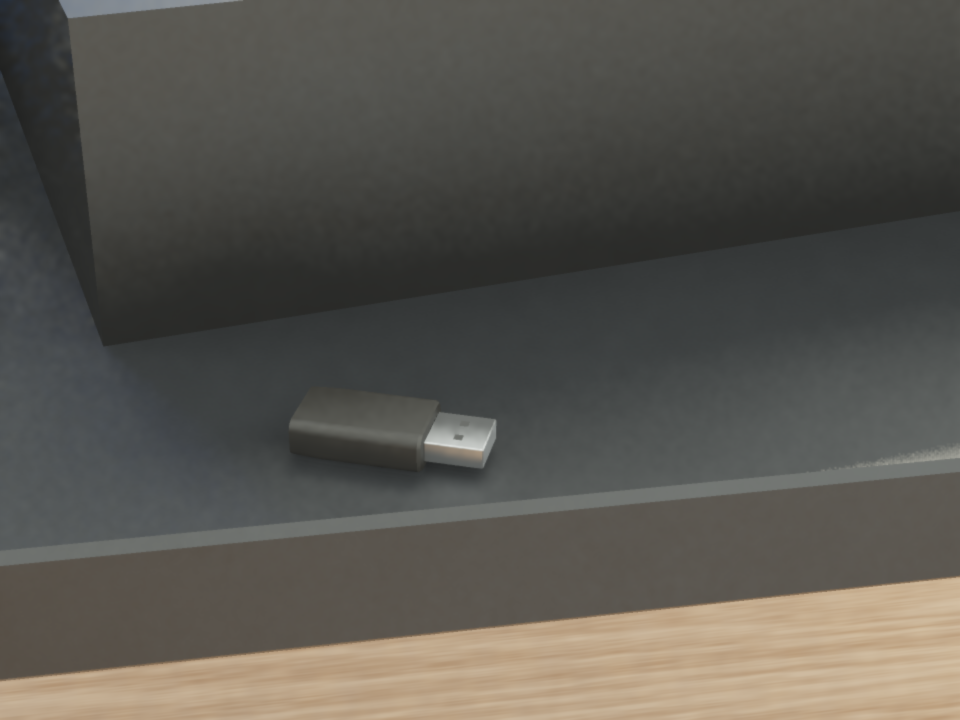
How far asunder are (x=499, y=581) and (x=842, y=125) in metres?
0.157

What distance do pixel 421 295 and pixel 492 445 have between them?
71mm

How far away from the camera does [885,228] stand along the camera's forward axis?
1.486 ft

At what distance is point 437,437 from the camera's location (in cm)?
35.2

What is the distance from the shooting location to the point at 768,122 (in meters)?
0.429

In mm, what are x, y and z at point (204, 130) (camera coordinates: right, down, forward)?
(-58, -49, 381)

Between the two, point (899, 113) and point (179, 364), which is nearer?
point (179, 364)

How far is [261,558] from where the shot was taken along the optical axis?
0.338 meters

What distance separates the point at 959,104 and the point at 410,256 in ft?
0.474

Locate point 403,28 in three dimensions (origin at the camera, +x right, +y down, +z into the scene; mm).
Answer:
(-16, -71, 386)

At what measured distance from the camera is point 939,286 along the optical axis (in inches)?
16.74

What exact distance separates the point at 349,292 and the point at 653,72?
3.38 inches

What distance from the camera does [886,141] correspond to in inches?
17.48

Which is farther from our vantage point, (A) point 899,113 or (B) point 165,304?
(A) point 899,113

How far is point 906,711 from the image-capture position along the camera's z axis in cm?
141.8

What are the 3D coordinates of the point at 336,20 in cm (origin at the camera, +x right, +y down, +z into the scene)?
(-3.0, -7.2, 37.9)

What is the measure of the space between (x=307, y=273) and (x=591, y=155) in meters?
0.071

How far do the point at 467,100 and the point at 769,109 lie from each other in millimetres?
77

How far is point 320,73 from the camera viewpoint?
1.259ft

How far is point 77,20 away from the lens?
36.0cm
